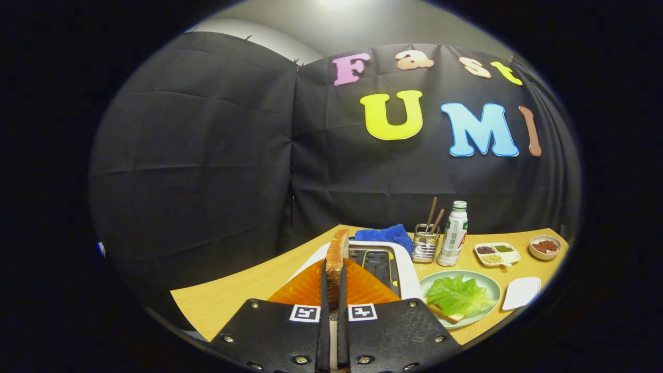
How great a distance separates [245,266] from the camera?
0.751 metres

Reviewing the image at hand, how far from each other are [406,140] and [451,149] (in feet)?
0.720

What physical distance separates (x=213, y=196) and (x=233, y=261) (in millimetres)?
400

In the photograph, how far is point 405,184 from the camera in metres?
0.719

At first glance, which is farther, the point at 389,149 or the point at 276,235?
the point at 276,235

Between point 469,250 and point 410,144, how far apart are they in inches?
22.39

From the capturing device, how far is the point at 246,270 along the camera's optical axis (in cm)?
35.1

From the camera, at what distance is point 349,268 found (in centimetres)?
12.0

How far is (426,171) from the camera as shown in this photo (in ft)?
2.187

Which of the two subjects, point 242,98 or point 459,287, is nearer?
point 459,287

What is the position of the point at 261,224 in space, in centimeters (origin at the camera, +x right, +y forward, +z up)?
(-41.9, 86.6, -20.0)

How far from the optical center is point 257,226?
2.755 ft

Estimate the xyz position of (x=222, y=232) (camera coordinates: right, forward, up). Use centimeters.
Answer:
(-54.3, 65.6, -21.3)

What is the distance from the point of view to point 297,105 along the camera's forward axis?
989 mm

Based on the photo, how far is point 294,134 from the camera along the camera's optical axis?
1014mm

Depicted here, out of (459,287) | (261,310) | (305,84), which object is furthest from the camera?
(305,84)

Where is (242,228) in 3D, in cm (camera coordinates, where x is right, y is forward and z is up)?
(-48.4, 75.3, -20.4)

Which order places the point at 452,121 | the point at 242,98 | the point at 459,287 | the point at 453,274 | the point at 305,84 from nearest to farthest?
the point at 459,287
the point at 453,274
the point at 452,121
the point at 242,98
the point at 305,84

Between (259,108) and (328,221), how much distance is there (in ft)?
2.806

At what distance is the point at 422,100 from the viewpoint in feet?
2.086

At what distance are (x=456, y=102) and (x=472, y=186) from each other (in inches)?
18.25

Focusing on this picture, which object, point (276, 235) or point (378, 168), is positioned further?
point (276, 235)

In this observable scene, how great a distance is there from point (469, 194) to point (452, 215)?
0.352 meters
